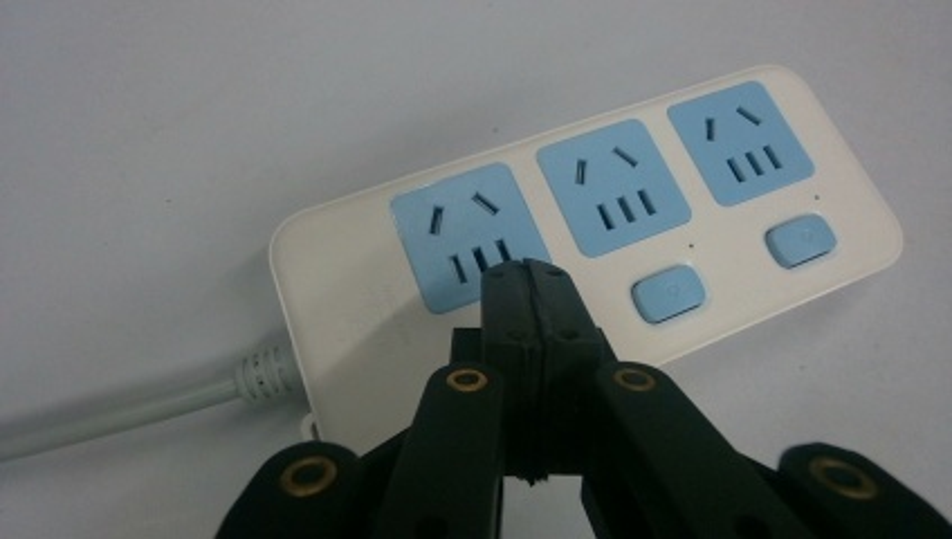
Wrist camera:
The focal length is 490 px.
Query: I'm curious how wide the blue switch seen at <802, 241> is. Give it in inches.
Result: ~0.4 inches.
